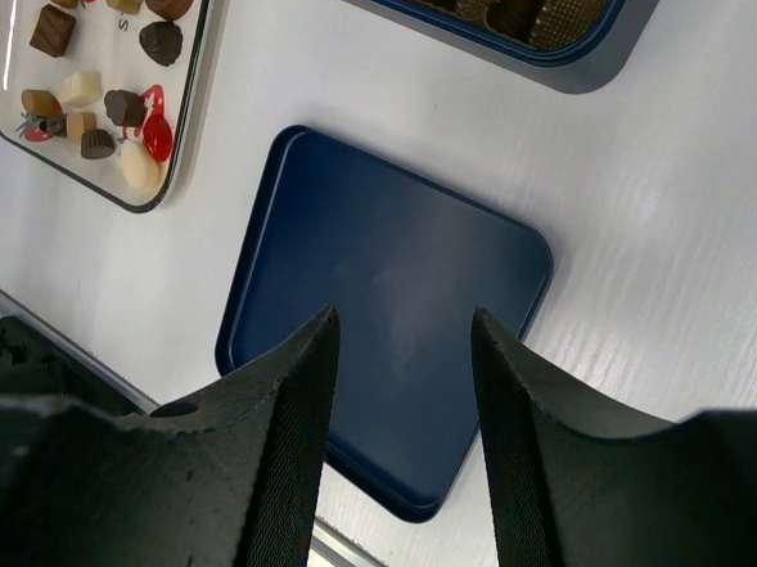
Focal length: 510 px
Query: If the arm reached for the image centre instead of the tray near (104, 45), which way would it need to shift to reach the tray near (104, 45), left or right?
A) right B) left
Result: B
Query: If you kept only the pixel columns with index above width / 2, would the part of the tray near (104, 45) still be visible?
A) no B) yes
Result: A
